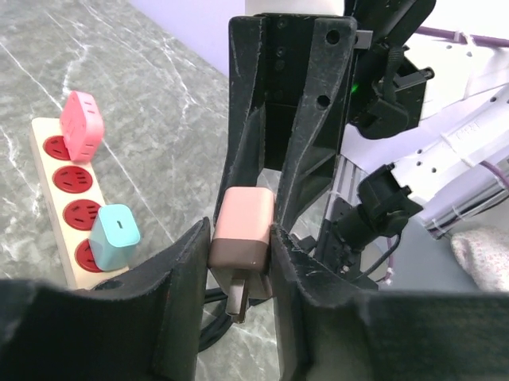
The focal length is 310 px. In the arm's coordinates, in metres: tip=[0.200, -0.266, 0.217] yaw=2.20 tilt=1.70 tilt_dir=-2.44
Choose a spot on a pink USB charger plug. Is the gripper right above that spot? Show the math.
Pink USB charger plug: at (244, 222)
Where the gripper would land: (241, 229)
Gap right in the picture ≈ -0.002 m
Gap up in the picture ≈ -0.003 m
Picture right, in the arm's axes = (cos(yaw), sin(yaw)) = (cos(2.20), sin(2.20)) = (-0.589, 0.808)
Picture up, in the arm's axes = (-sin(yaw), cos(yaw)) = (-0.808, -0.589)
Move = gap right × picture right + gap up × picture up = -0.002 × (-0.589, 0.808) + (-0.003) × (-0.808, -0.589) = (0.004, 0.000) m
Goal = tip + move = (0.200, -0.266) + (0.004, 0.000) = (0.204, -0.266) m
Length of the move = √(0.004² + 0.000²) = 0.004 m
Lined up (within 0.02 m)? 0.004 < 0.02, so yes
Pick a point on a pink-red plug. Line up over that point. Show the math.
Pink-red plug: at (82, 123)
Where the gripper would land: (241, 229)
Gap right in the picture ≈ -0.125 m
Gap up in the picture ≈ 0.170 m
Picture right, in the arm's axes = (cos(yaw), sin(yaw)) = (cos(2.20), sin(2.20)) = (-0.589, 0.808)
Picture up, in the arm's axes = (-sin(yaw), cos(yaw)) = (-0.808, -0.589)
Move = gap right × picture right + gap up × picture up = -0.125 × (-0.589, 0.808) + 0.170 × (-0.808, -0.589) = (-0.064, -0.201) m
Goal = tip + move = (0.200, -0.266) + (-0.064, -0.201) = (0.136, -0.467) m
Length of the move = √((-0.064)² + (-0.201)²) = 0.211 m
Lined up to begin with (within 0.02 m)? 0.211 ≥ 0.02, so no
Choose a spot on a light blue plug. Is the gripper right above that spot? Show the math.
Light blue plug: at (114, 236)
Where the gripper would land: (241, 229)
Gap right in the picture ≈ -0.055 m
Gap up in the picture ≈ 0.064 m (measured in the arm's xy plane; from this camera angle, the point appears below the landing spot)
Picture right, in the arm's axes = (cos(yaw), sin(yaw)) = (cos(2.20), sin(2.20)) = (-0.589, 0.808)
Picture up, in the arm's axes = (-sin(yaw), cos(yaw)) = (-0.808, -0.589)
Move = gap right × picture right + gap up × picture up = -0.055 × (-0.589, 0.808) + 0.064 × (-0.808, -0.589) = (-0.019, -0.082) m
Goal = tip + move = (0.200, -0.266) + (-0.019, -0.082) = (0.181, -0.348) m
Length of the move = √((-0.019)² + (-0.082)²) = 0.084 m
Lined up (within 0.02 m)? 0.084 ≥ 0.02, so no
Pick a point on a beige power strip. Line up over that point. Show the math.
Beige power strip: at (41, 138)
Where the gripper would land: (241, 229)
Gap right in the picture ≈ -0.164 m
Gap up in the picture ≈ 0.182 m
Picture right, in the arm's axes = (cos(yaw), sin(yaw)) = (cos(2.20), sin(2.20)) = (-0.589, 0.808)
Picture up, in the arm's axes = (-sin(yaw), cos(yaw)) = (-0.808, -0.589)
Move = gap right × picture right + gap up × picture up = -0.164 × (-0.589, 0.808) + 0.182 × (-0.808, -0.589) = (-0.050, -0.240) m
Goal = tip + move = (0.200, -0.266) + (-0.050, -0.240) = (0.150, -0.506) m
Length of the move = √((-0.050)² + (-0.240)²) = 0.245 m
Lined up to begin with (within 0.02 m)? 0.245 ≥ 0.02, so no
